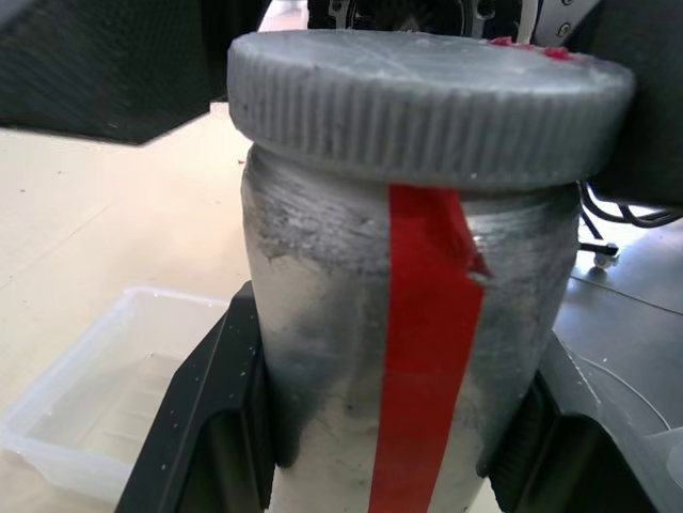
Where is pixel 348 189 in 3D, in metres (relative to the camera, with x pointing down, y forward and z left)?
(-0.008, 0.053, -0.001)

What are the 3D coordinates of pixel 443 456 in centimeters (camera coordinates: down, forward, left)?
(3.0, 6.3, -1.5)

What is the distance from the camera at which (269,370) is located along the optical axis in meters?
0.07

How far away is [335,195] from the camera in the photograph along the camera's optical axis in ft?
0.17

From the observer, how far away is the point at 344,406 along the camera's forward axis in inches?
2.32

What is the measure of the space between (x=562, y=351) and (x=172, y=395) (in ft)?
0.20

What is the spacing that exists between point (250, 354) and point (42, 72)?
0.05m

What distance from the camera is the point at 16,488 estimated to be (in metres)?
0.20

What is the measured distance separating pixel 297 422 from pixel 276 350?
0.043ft

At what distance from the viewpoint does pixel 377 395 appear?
5.7cm

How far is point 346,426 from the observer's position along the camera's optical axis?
0.199 ft

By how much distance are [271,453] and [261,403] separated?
1.3cm

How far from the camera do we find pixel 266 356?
0.214 feet

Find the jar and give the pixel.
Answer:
(407, 353)

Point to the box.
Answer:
(102, 401)

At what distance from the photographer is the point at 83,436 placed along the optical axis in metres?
0.22
